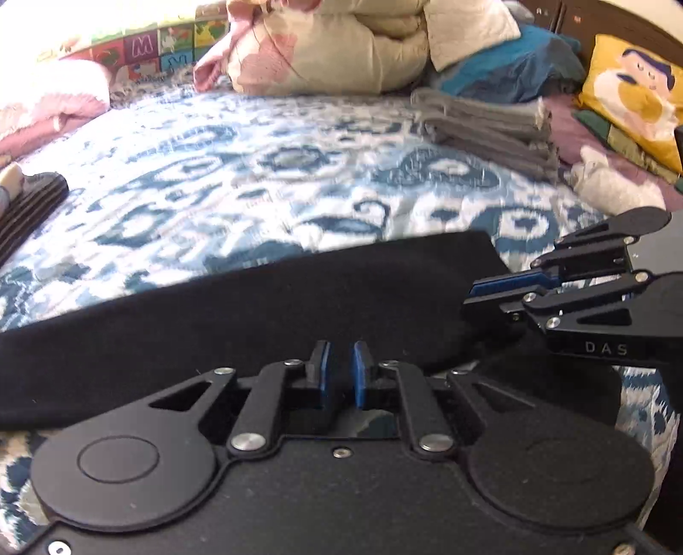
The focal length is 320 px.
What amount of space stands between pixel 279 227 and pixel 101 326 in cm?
18.2

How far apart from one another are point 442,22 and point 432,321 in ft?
2.984

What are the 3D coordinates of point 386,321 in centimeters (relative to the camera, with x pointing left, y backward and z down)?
(-2.8, -20.4, 3.0)

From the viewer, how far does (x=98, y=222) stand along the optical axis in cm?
29.9

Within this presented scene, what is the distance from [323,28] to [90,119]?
801mm

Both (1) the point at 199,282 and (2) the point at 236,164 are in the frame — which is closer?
(1) the point at 199,282

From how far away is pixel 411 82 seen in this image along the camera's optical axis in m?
0.779

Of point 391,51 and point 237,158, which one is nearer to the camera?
point 237,158

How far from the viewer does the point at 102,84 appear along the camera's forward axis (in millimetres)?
845

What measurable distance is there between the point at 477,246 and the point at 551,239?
122 mm

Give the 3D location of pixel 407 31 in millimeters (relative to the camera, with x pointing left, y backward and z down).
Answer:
(-180, -678, -675)

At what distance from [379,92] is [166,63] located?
1136mm

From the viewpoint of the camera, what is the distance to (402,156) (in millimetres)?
455

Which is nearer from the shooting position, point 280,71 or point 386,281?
point 386,281

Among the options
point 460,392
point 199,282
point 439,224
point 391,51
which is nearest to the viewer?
point 460,392

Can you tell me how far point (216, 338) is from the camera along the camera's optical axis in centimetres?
18.5

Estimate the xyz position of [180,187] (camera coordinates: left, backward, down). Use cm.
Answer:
(20.8, -35.9, -11.2)

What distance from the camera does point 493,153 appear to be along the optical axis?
0.457 metres

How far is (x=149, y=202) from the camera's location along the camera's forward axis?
33.2 cm

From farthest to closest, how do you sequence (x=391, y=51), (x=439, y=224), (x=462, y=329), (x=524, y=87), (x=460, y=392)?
(x=391, y=51), (x=524, y=87), (x=439, y=224), (x=462, y=329), (x=460, y=392)

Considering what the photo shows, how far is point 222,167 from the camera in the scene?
0.403m

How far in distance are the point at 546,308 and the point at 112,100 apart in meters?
1.713

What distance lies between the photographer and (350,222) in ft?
1.000
